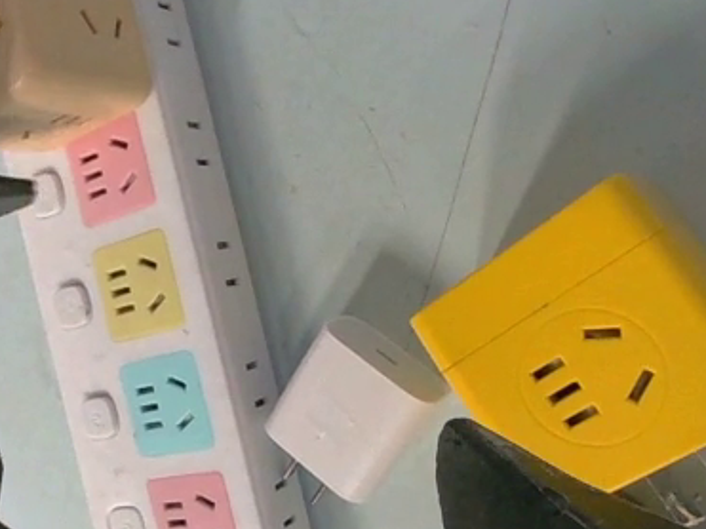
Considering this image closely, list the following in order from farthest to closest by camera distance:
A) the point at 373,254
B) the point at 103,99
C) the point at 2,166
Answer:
the point at 2,166, the point at 373,254, the point at 103,99

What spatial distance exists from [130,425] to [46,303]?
5.7cm

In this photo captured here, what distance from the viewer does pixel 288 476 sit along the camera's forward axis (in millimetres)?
276

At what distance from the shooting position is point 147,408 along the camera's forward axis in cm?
27.8

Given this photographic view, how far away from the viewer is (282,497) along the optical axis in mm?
273

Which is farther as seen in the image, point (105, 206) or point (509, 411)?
point (105, 206)

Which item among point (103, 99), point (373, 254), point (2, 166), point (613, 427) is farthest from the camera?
point (2, 166)

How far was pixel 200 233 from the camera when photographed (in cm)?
26.8

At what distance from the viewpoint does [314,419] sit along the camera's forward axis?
0.835 ft

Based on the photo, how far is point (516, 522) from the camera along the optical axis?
0.359 ft

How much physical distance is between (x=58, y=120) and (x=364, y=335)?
0.385 ft

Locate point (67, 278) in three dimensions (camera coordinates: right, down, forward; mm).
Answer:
(-104, 5, 288)

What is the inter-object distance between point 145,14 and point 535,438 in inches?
7.11

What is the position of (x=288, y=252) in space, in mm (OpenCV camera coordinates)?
(-23, -4, 285)

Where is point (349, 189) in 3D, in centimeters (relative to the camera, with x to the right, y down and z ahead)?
(-0.2, -2.4, 27.4)

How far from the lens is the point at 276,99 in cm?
28.3

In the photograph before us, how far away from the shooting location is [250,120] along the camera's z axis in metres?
0.29

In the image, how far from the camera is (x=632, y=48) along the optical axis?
0.784ft

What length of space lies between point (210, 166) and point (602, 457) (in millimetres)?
158

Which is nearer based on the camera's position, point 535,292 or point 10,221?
point 535,292

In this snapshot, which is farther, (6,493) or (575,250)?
(6,493)

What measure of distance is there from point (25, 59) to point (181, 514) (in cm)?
15.7
